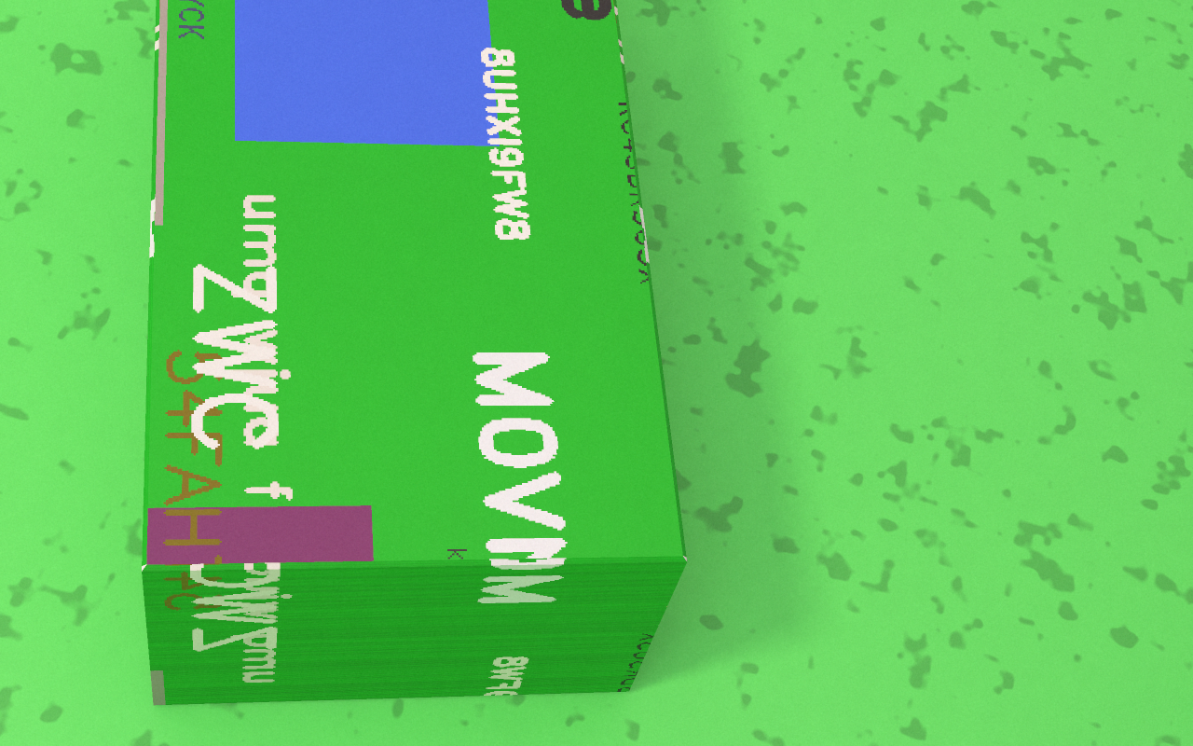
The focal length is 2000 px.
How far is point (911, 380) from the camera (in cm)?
44.4
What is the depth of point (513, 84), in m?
0.391
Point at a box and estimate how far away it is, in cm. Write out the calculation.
Position in the image: (400, 355)
Opposite edges: (147, 352), (660, 352)
Size in pixels = 660 - 147 = 513 px
Real size ~ 9.1 cm
Depth = focal length * real size / size in pixels = 2000 * 9.1 / 513 = 35.5 cm
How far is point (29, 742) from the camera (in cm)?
37.1
